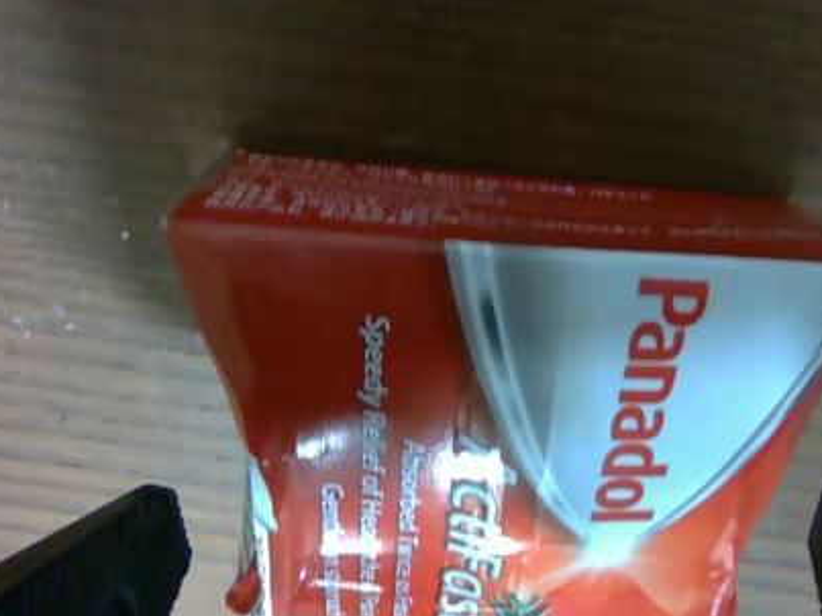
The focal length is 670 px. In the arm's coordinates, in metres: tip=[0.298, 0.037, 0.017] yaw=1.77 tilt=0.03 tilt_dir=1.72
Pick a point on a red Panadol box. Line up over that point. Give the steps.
Red Panadol box: pixel (525, 353)
Spot straight below the gripper: (475, 516)
Gap right in the image ≈ 0.005 m
Gap up in the image ≈ 0.032 m
Image right, in the arm's axes = (cos(yaw), sin(yaw)) = (cos(1.77), sin(1.77)) = (-0.198, 0.980)
Image up, in the arm's axes = (-sin(yaw), cos(yaw)) = (-0.980, -0.198)
Move = gap right * image right + gap up * image up = 0.005 * (-0.198, 0.980) + 0.032 * (-0.980, -0.198) = (-0.032, -0.001) m
Target = tip + move = (0.298, 0.037) + (-0.032, -0.001) = (0.266, 0.036) m
Distance to move = sqrt((-0.032)^2 + (-0.001)^2) = 0.032 m
Lined up before the move (within 0.02 m)? 0.032 >= 0.02, so no
